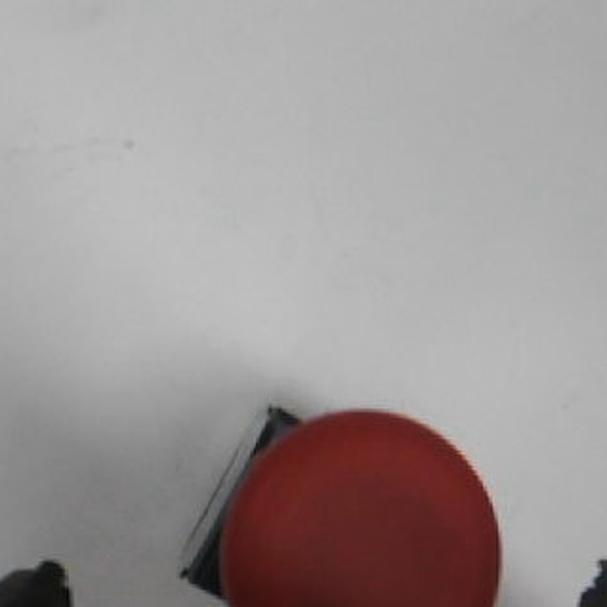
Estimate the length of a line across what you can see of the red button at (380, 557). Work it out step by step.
True span ≈ 3.8 cm
Edge pixels: (222, 557), (499, 557)
Span in the image = 499 - 222 = 277 px
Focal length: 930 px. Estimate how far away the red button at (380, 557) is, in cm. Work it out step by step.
Depth = focal length × true span / span in the image = 930 × 3.8 / 277 = 12.8 cm
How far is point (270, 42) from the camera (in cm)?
20.1
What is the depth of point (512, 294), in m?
0.21
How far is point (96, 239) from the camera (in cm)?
19.2
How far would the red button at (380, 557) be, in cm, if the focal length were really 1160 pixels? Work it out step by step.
Depth = focal length × true span / span in the image = 1160 × 3.8 / 277 = 15.9 cm
